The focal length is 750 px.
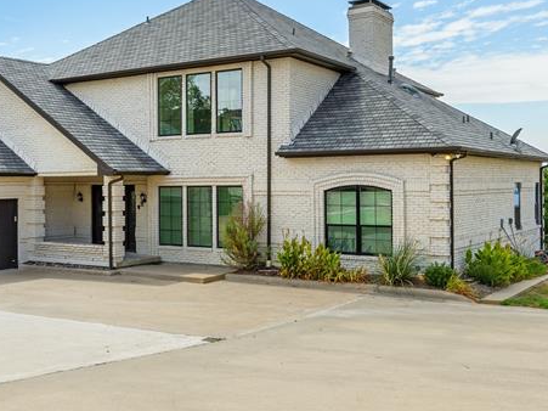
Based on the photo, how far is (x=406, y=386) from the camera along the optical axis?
8698 mm

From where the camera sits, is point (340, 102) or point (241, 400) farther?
point (340, 102)

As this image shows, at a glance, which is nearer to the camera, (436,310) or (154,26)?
(436,310)

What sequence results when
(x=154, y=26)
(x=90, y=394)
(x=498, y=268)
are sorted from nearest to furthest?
1. (x=90, y=394)
2. (x=498, y=268)
3. (x=154, y=26)

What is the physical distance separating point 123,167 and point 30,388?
37.9 feet

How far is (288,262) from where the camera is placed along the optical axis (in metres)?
18.1

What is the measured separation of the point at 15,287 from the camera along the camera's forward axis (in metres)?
16.3

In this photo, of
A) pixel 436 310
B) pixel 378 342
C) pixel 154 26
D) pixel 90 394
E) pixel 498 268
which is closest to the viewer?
pixel 90 394

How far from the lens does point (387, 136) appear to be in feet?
60.1

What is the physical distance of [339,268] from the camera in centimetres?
1788

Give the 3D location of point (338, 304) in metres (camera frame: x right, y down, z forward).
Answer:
(1.20, 1.93, 15.16)

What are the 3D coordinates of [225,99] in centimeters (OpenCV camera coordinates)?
(-132, -287, 2020)

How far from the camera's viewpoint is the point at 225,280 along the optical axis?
18.3 metres

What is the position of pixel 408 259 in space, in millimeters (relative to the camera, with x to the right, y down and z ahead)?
(2898, 1181, 17390)

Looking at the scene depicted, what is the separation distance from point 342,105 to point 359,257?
14.0 ft

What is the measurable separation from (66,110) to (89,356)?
12577 millimetres

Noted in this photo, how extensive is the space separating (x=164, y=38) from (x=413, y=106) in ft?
23.8

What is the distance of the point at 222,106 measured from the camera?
20222mm

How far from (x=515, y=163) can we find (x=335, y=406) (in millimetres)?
17850

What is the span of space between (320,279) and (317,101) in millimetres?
5404

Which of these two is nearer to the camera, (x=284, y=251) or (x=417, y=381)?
(x=417, y=381)

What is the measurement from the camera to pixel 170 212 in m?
21.0

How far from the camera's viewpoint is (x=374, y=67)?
83.7 ft
